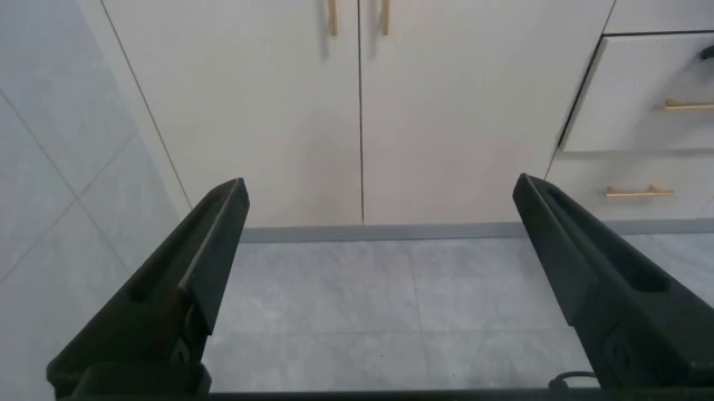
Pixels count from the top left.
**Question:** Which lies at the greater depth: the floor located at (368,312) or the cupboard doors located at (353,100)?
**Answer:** The floor.

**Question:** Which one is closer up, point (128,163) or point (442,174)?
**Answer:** Point (128,163).

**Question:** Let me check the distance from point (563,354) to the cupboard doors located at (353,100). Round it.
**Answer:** 27 inches.

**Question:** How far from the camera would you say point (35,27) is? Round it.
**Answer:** 19 inches.

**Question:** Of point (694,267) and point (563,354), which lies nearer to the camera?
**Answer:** Point (563,354).

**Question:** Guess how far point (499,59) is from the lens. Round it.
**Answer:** 25 inches.

